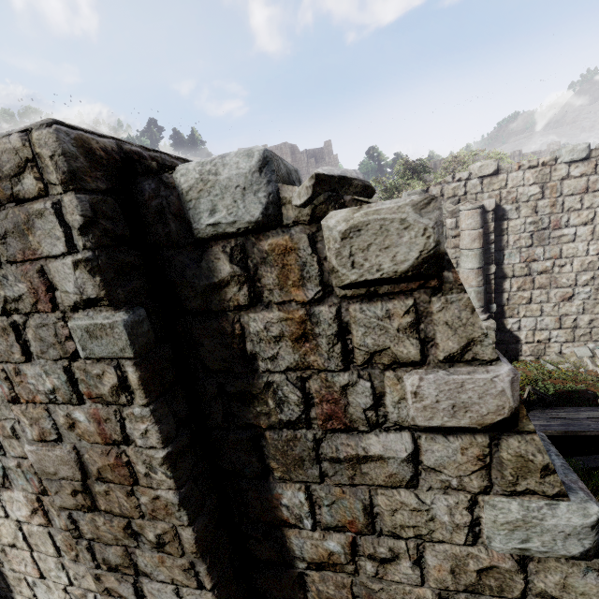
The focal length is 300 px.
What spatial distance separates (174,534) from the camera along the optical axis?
222 centimetres

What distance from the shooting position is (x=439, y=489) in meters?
2.05

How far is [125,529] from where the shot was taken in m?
2.34

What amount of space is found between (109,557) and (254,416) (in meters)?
1.81

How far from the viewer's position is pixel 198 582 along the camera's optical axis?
91.2 inches

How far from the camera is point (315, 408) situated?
6.88 ft

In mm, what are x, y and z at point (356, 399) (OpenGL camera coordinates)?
(379, -667, -2004)

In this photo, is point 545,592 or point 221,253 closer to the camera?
point 221,253

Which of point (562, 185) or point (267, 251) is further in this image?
point (562, 185)

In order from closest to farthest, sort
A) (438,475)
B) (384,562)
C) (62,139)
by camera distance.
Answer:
(62,139) < (438,475) < (384,562)

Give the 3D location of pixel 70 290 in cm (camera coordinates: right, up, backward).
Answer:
(-137, 5, -179)

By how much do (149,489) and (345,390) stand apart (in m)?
1.58

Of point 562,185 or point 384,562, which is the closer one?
point 384,562

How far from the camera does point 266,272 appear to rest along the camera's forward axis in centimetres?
190

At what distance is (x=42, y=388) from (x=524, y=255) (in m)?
12.0

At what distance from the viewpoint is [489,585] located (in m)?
2.17

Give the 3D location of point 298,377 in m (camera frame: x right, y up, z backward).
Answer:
(-0.01, -0.54, -2.06)

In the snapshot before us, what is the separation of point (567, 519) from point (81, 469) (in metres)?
3.32

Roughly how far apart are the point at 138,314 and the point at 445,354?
1881mm

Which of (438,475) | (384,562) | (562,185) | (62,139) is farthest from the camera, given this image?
(562,185)

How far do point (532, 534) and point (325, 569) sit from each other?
1.60m

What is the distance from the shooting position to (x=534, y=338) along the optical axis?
10.3 m

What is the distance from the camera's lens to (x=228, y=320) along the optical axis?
6.76 feet
